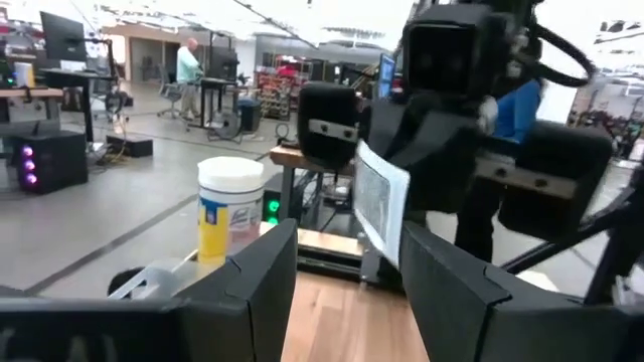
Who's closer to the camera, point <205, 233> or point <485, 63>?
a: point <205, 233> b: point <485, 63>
b
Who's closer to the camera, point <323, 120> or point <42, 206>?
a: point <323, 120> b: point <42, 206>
a
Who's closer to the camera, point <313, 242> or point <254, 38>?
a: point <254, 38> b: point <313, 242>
b
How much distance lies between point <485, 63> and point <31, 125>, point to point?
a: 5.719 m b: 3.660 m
b
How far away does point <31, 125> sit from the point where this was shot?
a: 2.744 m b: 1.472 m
a
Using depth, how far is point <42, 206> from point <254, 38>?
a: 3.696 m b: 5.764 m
a
